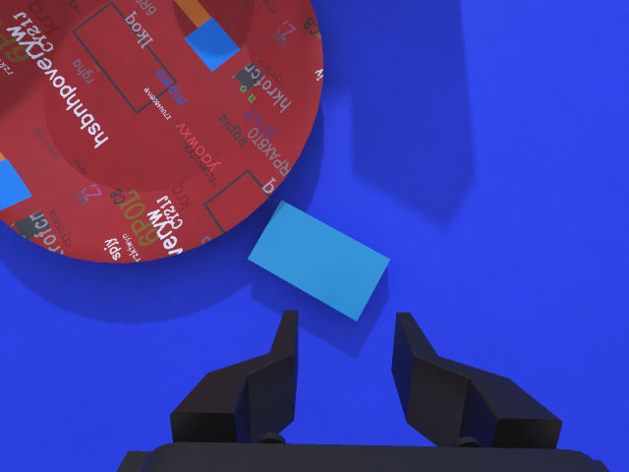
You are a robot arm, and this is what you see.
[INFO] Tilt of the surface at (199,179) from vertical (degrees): 68
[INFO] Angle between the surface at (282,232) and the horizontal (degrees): 0
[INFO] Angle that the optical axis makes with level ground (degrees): 82
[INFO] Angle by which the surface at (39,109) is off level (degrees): 21
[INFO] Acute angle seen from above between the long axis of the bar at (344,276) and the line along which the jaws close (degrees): 28
